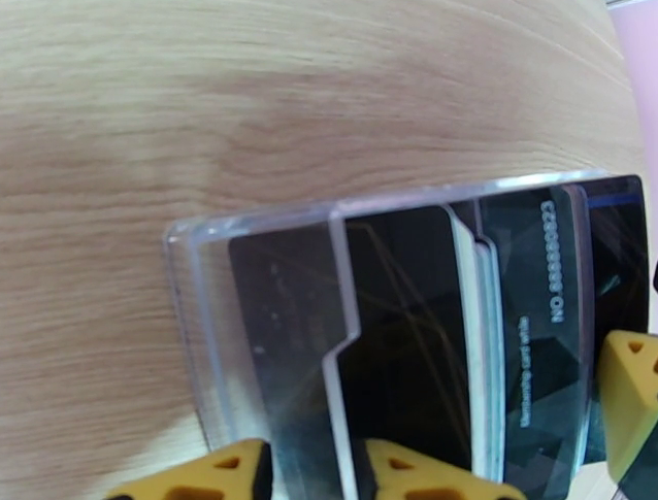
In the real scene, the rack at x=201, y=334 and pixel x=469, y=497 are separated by 7.3 cm, point to point.
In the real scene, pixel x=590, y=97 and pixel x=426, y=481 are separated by 33.4 cm, point to point.
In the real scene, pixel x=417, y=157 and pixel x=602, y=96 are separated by 28.9 cm, point to point.
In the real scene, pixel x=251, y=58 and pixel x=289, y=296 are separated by 7.0 cm, point to point.
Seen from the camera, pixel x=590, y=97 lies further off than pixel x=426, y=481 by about 21.5 cm.
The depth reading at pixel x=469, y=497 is 6.4 cm.
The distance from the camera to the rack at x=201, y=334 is 10.3 cm.
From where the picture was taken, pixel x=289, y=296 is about 8.7 cm away.
